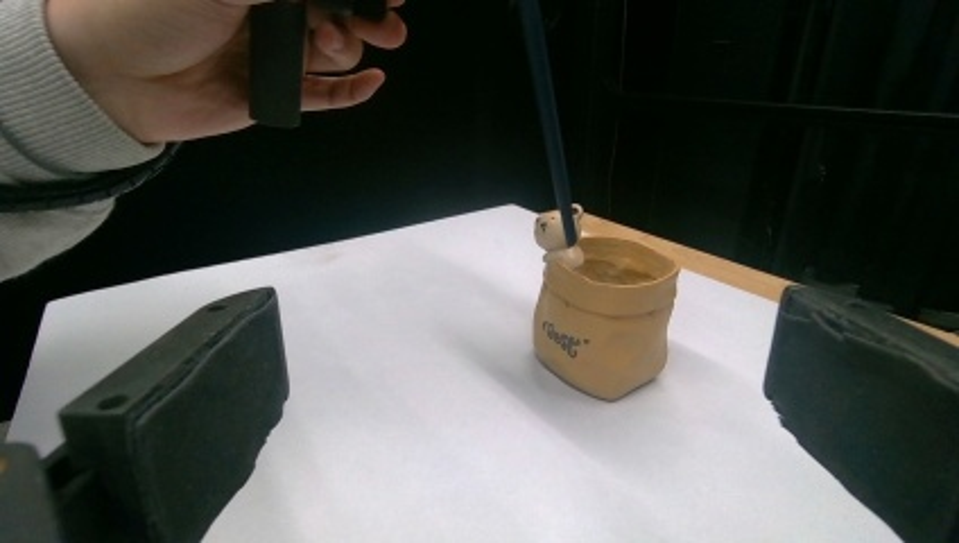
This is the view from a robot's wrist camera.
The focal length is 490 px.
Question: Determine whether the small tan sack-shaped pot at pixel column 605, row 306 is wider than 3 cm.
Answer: yep

